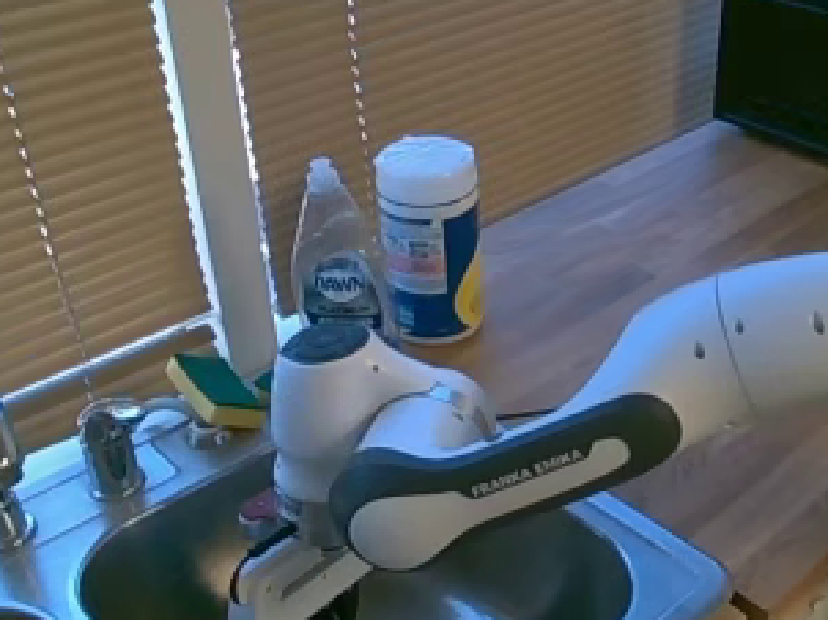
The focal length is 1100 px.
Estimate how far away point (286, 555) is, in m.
0.896
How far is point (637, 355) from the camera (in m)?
0.766
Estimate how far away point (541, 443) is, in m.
0.751
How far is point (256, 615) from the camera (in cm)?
88.3
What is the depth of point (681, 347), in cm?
75.9
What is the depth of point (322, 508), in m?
0.888
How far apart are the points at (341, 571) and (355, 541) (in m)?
0.190
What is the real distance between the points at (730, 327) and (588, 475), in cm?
14.1
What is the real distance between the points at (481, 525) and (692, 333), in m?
0.200
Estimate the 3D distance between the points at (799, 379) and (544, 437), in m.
0.177
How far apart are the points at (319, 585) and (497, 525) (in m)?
0.240
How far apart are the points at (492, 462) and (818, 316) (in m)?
0.241
